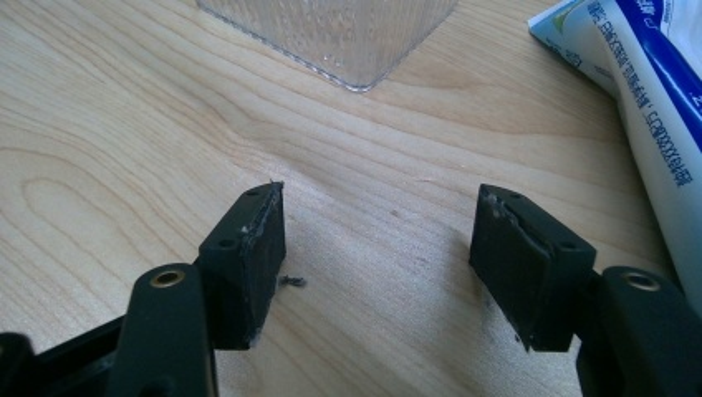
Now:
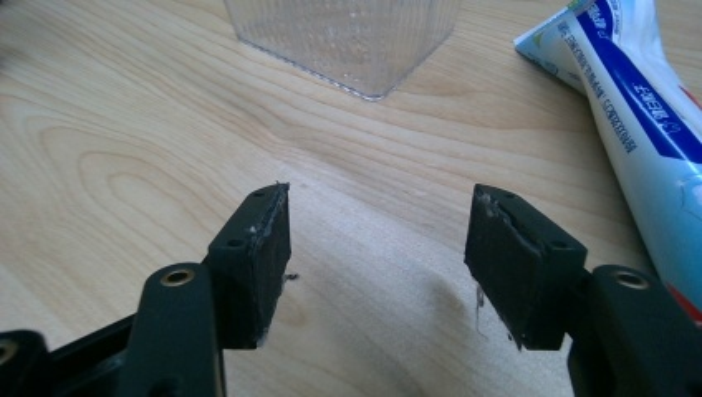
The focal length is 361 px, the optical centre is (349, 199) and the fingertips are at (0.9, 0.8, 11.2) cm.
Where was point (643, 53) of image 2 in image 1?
[694, 49]
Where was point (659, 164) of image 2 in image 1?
out of view
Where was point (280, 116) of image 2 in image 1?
[244, 108]
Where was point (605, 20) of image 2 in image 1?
[653, 4]
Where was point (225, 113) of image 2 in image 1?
[177, 102]
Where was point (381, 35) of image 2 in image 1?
[370, 8]
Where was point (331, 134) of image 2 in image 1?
[305, 134]
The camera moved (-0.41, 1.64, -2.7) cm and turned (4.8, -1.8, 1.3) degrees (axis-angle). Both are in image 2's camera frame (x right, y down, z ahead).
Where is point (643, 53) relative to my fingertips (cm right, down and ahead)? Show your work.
In image 1: (694, 49)
Lens distortion: small
With the camera's turn undone = (694, 49) rotated by (-4.8, 1.8, -1.3) degrees = (702, 72)
Shift in x = 702 - 643 = 59 px
Pixels from centre = 702 - 349 = 353 px
Depth = (focal length × move right - pixels from centre × move ahead) / shift = (361 × (-0.41) - 353 × (-2.7)) / 59 = (-148.01 - (-953.1)) / 59 = 805.09 / 59 = 13.6 cm
Right of the camera ≈ 11.2 cm
Down from the camera ≈ -5.6 cm
Offset = (right, down, depth) - fingertips = (11.2, -5.6, 13.6) - (0.9, 0.8, 11.2) = (10.3, -6.4, 2.4) cm
Between the fingers? no
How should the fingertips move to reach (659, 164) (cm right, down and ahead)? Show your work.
In image 1: out of view, so can't triangulate
Depth by eye ≈ 10.2 cm
Right of the camera = (x - centre x) × depth / focal length = (659 - 349) × 10.2 / 361 = 8.8 cm
Down from the camera = (y - centre y) × depth / focal length = (164 - 199) × 10.2 / 361 = -1.0 cm
Offset = (right, down, depth) - fingertips = (8.8, -1.0, 10.2) - (0.9, 0.8, 11.2) = (7.9, -1.8, -1.0) cm
Between the fingers? no
